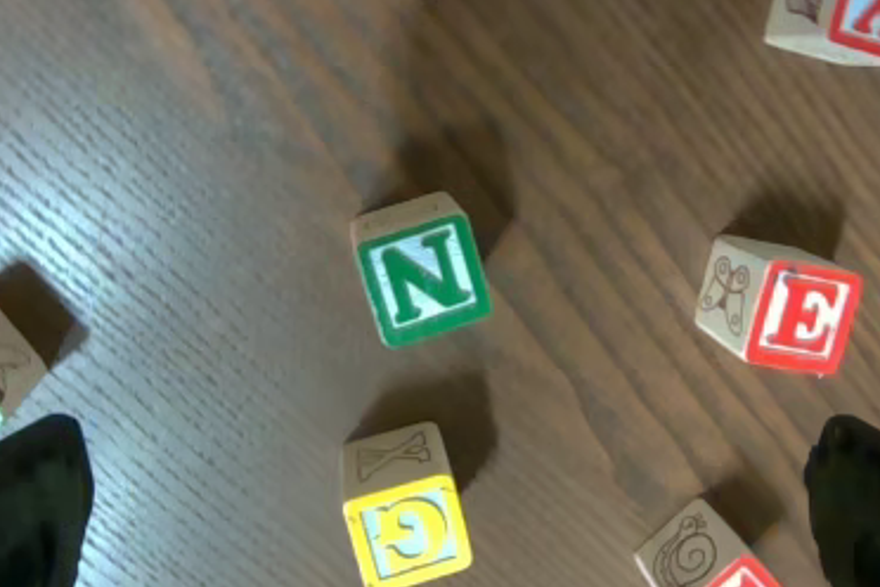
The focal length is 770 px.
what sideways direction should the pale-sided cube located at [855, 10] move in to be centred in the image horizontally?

left

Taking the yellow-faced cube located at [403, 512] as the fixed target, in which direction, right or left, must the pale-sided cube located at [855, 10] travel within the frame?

left

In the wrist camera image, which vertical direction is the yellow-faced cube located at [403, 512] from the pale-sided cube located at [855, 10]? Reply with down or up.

down

